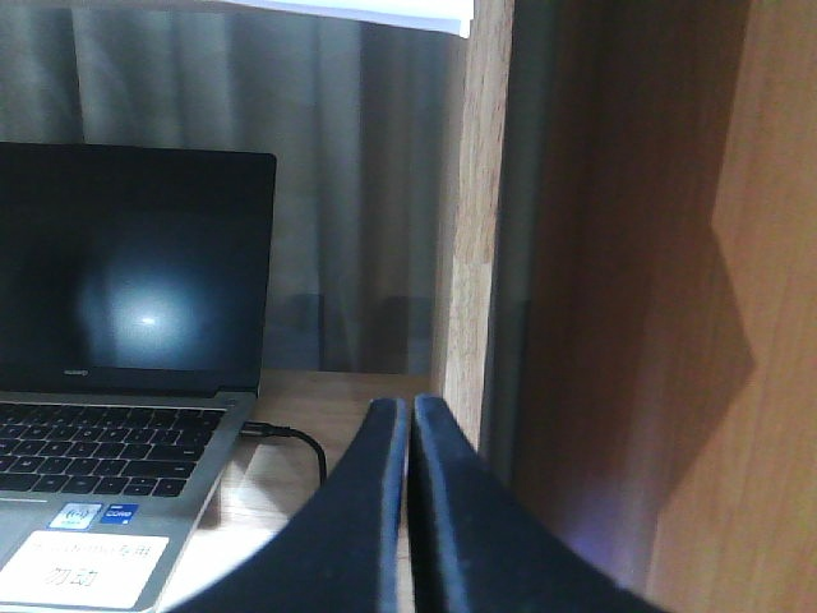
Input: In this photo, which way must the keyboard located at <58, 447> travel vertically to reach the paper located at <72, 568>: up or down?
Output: down
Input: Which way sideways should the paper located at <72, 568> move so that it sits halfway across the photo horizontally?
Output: right
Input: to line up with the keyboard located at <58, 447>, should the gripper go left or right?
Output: left
